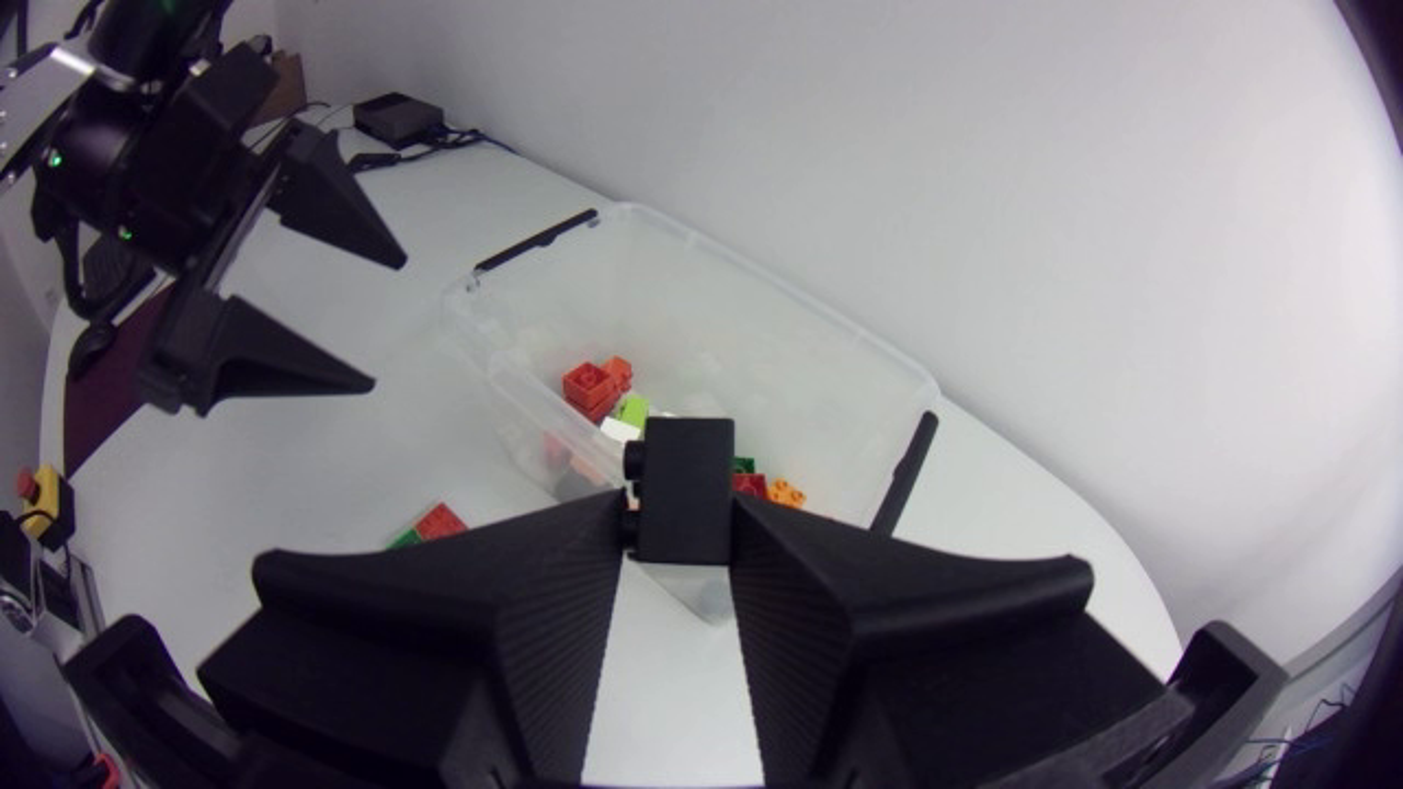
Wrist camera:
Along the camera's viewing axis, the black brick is 10.0cm out.
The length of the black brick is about 3.0cm.
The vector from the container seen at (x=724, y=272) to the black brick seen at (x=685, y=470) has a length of 27.5cm.
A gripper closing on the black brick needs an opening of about 2.0cm.
